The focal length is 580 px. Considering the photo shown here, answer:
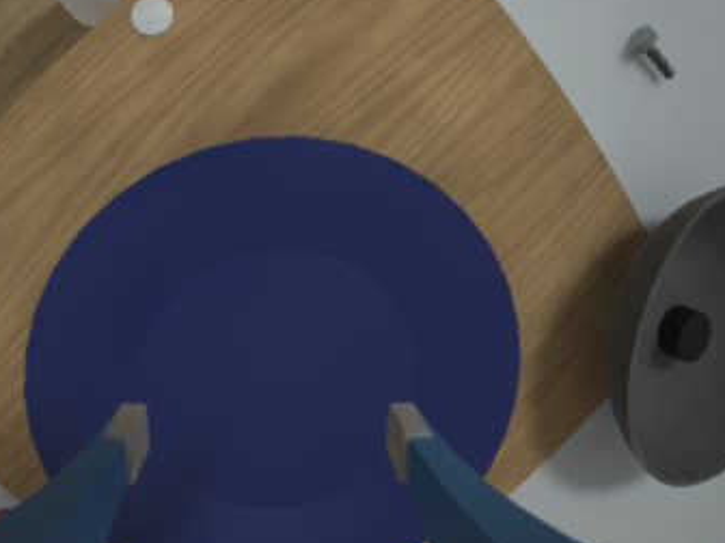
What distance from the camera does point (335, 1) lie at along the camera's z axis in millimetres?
257

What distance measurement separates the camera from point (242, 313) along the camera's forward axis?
0.269 m

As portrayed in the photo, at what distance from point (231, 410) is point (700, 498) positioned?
39.1 centimetres

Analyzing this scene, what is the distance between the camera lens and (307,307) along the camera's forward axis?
27.7cm

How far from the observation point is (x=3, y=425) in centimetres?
24.9

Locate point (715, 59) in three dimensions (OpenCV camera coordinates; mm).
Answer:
(244, -137, 330)

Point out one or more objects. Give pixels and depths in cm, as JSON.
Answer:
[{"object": "coin", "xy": [152, 16], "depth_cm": 23.3}, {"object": "bolt", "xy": [644, 44], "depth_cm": 29.1}, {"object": "plate", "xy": [272, 358], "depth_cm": 27.7}, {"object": "cap", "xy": [685, 332], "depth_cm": 32.7}]

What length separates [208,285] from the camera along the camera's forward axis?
26.2cm

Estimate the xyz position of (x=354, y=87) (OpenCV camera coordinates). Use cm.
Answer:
(-0.2, -8.7, 26.7)

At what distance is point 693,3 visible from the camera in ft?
1.043

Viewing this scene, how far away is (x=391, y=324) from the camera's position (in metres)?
0.291

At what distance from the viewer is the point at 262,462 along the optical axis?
28.7 centimetres
